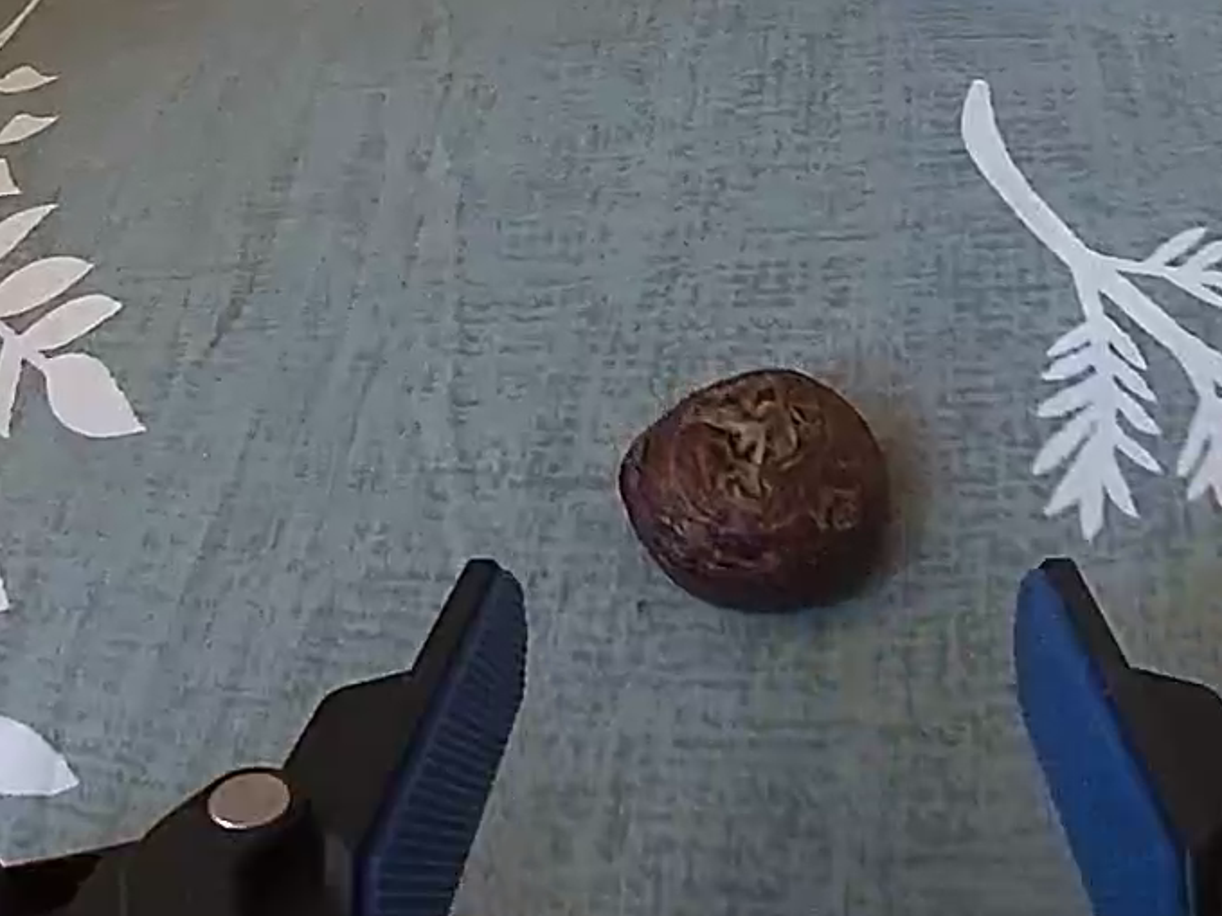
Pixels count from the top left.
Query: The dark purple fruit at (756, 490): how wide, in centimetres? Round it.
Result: approx. 4 cm
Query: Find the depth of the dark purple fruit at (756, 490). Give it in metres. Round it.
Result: approx. 0.16 m
